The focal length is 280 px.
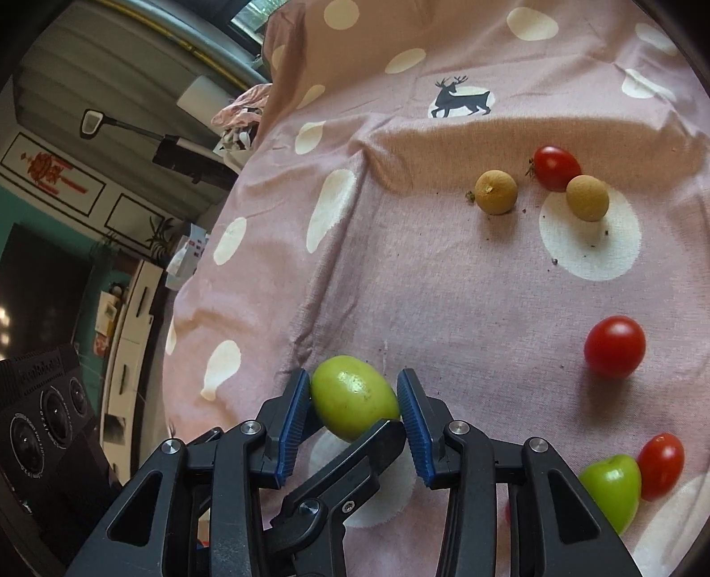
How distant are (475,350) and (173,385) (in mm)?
360

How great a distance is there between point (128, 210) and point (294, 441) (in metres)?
2.37

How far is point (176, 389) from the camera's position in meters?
0.28

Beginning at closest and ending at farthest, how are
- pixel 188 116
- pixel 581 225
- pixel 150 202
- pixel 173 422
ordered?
pixel 581 225, pixel 173 422, pixel 188 116, pixel 150 202

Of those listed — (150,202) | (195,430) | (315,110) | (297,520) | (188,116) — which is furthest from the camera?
(150,202)

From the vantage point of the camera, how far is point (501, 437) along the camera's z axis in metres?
0.10

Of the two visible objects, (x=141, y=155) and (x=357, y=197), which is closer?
(x=357, y=197)

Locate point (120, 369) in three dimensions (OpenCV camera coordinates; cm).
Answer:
(-159.8, 51.7, 130.7)

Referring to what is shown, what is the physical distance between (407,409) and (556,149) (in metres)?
0.16

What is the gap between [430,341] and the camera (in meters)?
0.14

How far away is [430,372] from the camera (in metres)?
0.13

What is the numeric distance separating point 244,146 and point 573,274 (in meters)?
0.64

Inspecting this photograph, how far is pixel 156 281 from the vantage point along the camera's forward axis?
1592mm

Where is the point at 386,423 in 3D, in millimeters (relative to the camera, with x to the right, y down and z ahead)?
(12, 48, 89)

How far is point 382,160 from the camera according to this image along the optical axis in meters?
0.19

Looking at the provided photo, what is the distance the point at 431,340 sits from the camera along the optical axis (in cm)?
14.1

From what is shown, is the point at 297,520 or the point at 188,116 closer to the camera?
the point at 297,520

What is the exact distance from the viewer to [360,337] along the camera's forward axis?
0.546ft

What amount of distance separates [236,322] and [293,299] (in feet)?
0.30

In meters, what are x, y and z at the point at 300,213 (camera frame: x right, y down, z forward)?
(-0.052, -0.072, 0.254)

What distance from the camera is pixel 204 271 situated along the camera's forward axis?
346 millimetres

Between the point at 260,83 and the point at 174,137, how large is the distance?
0.45 meters

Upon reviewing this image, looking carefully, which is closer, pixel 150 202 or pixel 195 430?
pixel 195 430
